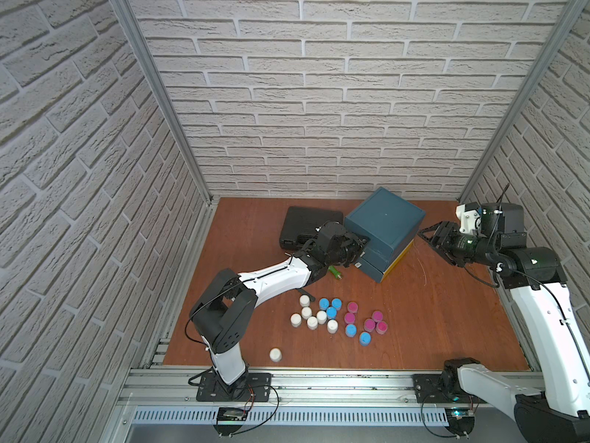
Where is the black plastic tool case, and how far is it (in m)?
(294, 220), 1.088 m
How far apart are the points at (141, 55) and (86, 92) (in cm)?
26.0
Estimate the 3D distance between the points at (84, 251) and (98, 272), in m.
0.066
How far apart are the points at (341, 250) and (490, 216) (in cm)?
36.3
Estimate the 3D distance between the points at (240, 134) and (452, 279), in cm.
96.2
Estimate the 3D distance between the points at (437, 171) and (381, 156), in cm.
26.6
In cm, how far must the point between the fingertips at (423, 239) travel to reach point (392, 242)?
12.4
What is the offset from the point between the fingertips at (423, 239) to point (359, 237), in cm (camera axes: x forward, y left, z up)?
13.2, 14.7, -0.4
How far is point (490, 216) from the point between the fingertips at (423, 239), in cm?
20.1
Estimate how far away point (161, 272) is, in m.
0.925
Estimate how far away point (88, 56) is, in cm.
61.6
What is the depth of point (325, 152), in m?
1.081
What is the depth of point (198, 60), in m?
0.822
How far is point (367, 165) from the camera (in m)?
1.134
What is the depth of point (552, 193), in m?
0.780
